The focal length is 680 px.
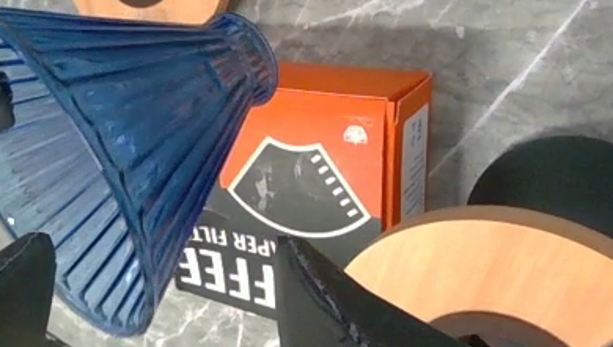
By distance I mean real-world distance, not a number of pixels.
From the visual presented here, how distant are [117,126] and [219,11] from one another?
231 mm

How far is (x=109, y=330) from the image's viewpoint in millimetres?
178

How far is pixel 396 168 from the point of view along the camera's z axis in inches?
12.37

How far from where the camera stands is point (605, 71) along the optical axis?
1.030 feet

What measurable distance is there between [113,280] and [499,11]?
22.2cm

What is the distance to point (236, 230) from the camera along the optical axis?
0.363 meters

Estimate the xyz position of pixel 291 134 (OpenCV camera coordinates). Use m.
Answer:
(-0.008, -0.019, 0.326)

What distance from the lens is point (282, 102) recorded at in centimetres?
32.4

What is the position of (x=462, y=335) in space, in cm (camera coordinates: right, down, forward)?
(4.6, 4.9, 22.0)

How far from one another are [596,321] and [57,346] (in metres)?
0.495

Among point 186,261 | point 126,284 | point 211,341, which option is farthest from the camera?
point 211,341

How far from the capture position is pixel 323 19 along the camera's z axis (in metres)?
0.361

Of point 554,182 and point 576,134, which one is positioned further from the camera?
point 576,134

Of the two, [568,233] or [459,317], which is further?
[459,317]

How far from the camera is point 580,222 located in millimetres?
287

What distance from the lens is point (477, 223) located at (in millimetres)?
206

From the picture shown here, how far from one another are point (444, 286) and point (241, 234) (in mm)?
165

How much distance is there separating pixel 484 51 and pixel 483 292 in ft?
0.507

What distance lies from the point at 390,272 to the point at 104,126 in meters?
0.117

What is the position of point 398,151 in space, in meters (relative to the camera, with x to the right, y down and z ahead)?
(0.039, -0.010, 0.313)

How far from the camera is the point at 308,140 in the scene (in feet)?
1.058

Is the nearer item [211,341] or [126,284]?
[126,284]

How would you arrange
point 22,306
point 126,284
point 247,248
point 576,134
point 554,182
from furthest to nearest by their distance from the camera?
point 247,248 → point 576,134 → point 554,182 → point 126,284 → point 22,306
